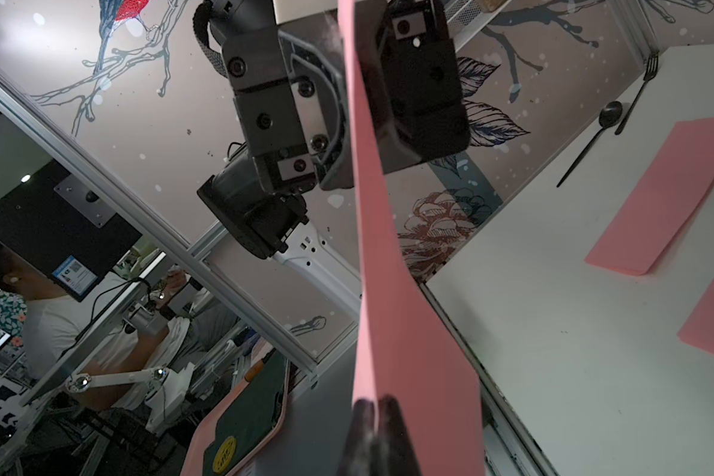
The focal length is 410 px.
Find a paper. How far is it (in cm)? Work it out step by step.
Pixel: (675, 184)
Opposite edges: (645, 173), (696, 207)
Size in pixels = √((696 - 645)² + (207 - 173)²) = 61 px
Actual size ≈ 9.6 cm
Distance = focal length · actual size / size in pixels = 410 · 9.6 / 61 = 64.5 cm
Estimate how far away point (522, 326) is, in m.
0.626
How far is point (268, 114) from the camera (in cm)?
17.9
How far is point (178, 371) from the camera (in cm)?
140.2
